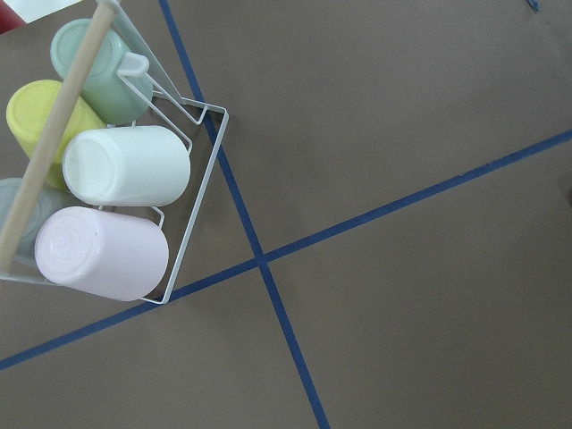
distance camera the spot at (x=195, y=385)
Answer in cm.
That's 42.6 cm.
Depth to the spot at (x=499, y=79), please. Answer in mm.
About 466 mm from the camera.
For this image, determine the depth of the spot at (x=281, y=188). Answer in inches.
I'd say 18.2 in.
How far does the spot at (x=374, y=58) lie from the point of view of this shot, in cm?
I'd say 48.3 cm.
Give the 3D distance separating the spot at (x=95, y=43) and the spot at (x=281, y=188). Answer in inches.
That's roughly 8.8 in.
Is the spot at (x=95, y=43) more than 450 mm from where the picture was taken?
No.
